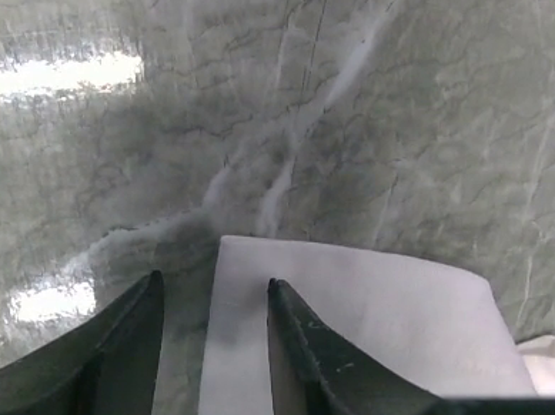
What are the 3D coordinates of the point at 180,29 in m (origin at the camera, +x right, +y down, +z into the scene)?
(-0.023, -0.042, 0.133)

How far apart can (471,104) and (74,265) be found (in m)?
0.113

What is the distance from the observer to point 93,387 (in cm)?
7.9

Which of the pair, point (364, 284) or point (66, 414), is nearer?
point (66, 414)

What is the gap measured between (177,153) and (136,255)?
0.030 m

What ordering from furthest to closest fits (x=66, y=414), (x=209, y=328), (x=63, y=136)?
(x=209, y=328), (x=63, y=136), (x=66, y=414)

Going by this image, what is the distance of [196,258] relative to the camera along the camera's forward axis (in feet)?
0.492

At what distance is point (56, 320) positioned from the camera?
0.149 meters

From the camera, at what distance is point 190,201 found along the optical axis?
14.5 cm

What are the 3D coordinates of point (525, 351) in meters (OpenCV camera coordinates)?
(0.076, 0.044, 0.174)

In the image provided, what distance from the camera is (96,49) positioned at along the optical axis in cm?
13.1

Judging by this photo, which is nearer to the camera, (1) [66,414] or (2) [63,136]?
(1) [66,414]

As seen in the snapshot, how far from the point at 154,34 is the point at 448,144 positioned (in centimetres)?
8.1

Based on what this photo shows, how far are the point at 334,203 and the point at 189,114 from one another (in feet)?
0.148

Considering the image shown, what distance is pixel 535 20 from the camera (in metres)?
0.146

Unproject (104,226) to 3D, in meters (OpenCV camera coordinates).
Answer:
(-0.045, 0.005, 0.143)

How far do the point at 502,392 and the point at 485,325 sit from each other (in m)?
0.022

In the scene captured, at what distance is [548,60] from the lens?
149 mm

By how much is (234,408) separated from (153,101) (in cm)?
9.2

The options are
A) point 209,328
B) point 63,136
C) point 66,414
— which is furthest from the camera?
point 209,328

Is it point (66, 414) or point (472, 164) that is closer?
point (66, 414)

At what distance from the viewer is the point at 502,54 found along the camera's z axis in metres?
0.147

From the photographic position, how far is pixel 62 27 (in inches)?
5.06
